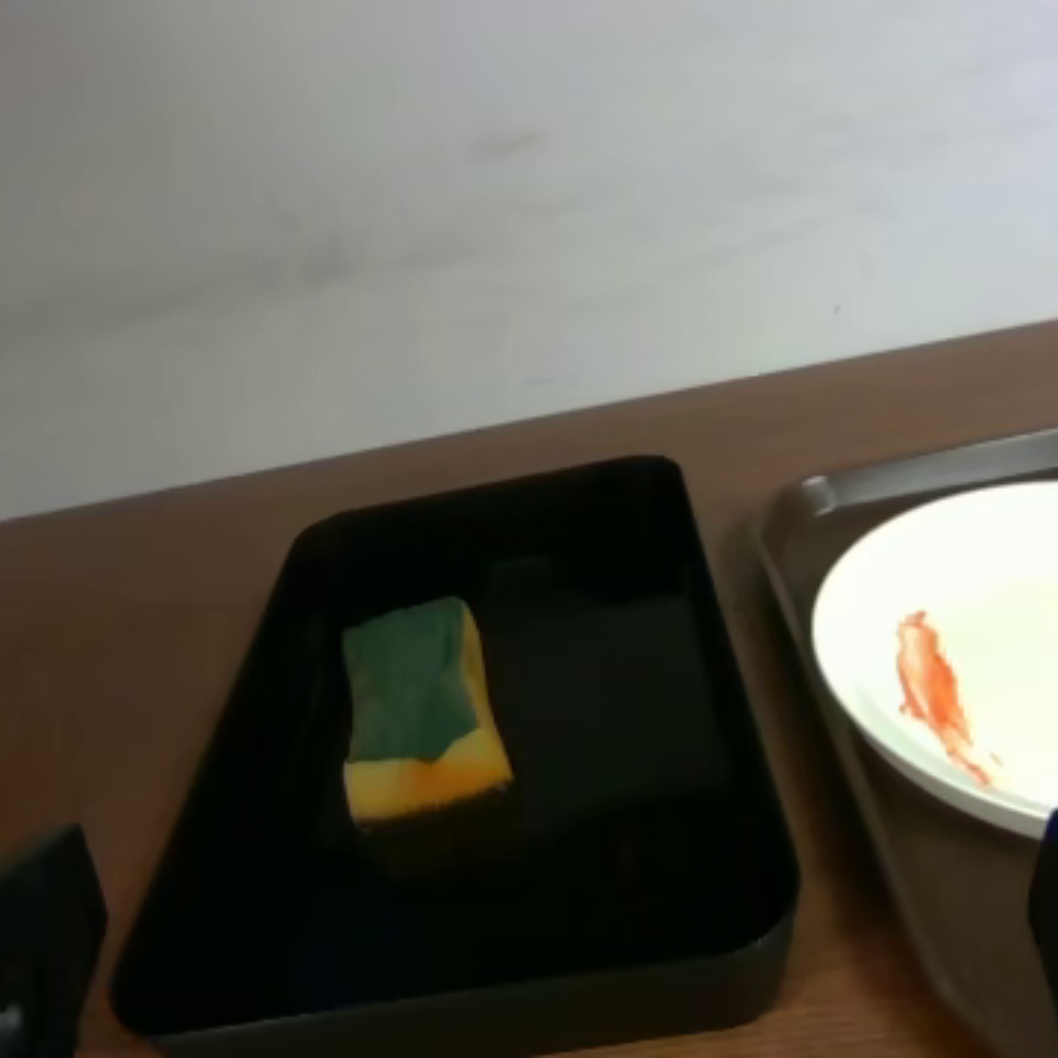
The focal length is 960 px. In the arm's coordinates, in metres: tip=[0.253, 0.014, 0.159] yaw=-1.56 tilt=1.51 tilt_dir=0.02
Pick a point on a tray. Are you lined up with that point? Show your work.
Tray: pixel (824, 506)
Going straight down, the gripper lands: below the image
Gap right in the image ≈ 0.093 m
Gap up in the image ≈ 0.335 m
Image right, in the arm's axes = (cos(yaw), sin(yaw)) = (cos(-1.56), sin(-1.56)) = (0.011, -1.000)
Image up, in the arm's axes = (-sin(yaw), cos(yaw)) = (1.000, 0.011)
Move = gap right × image right + gap up × image up = 0.093 × (0.011, -1.000) + 0.335 × (1.000, 0.011) = (0.336, -0.089) m
New position = tip + move = (0.253, 0.014) + (0.336, -0.089) = (0.589, -0.075) m
Distance to move = √(0.336² + (-0.089)²) = 0.348 m
Lined up (within 0.02 m)? 0.348 ≥ 0.02, so no
